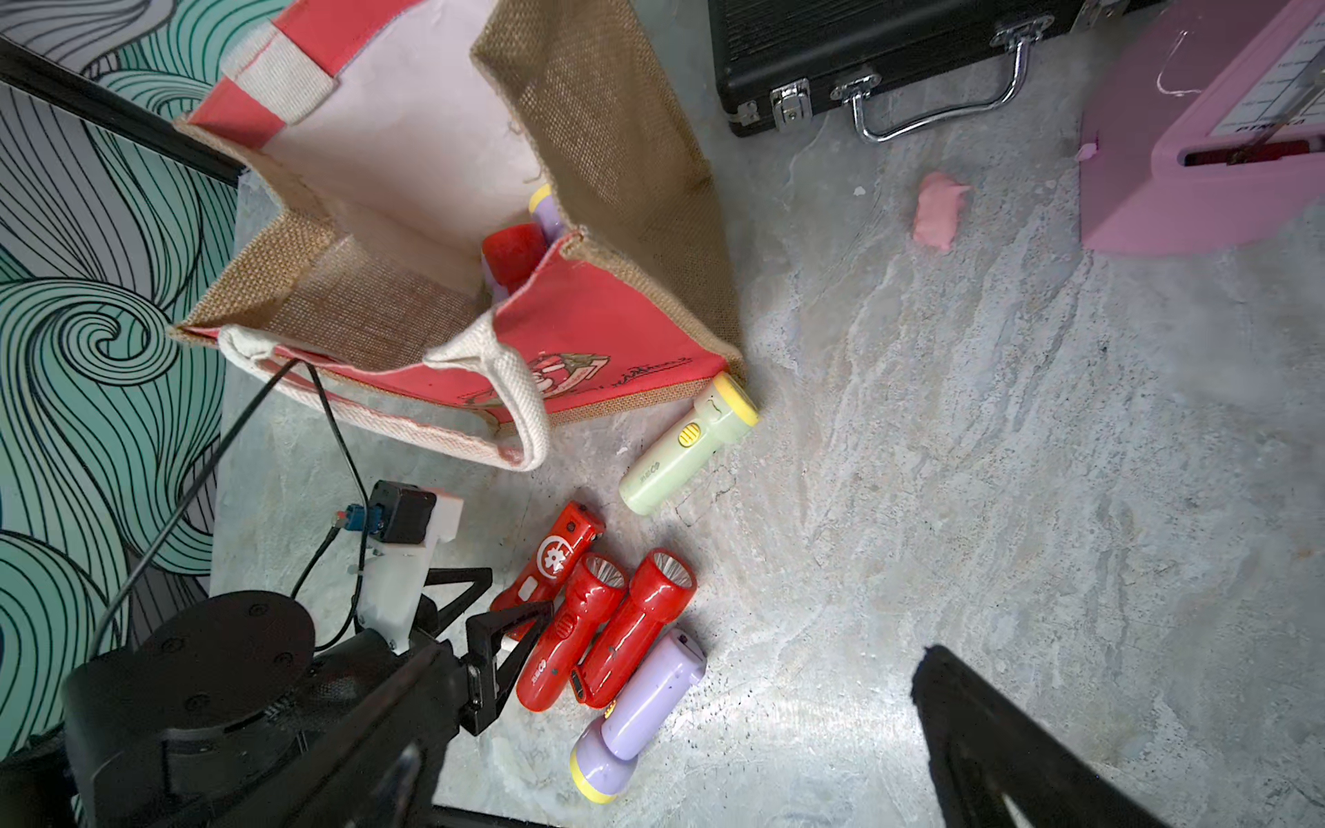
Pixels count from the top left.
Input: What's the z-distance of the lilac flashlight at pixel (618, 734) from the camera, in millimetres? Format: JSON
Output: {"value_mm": 339}
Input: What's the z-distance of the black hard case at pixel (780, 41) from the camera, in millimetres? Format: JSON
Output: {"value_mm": 333}
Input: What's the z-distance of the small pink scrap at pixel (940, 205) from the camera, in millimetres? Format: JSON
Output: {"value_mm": 317}
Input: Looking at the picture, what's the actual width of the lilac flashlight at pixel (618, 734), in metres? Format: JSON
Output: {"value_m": 0.04}
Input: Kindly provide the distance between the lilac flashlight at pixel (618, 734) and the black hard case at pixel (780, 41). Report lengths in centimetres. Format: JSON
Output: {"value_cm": 48}
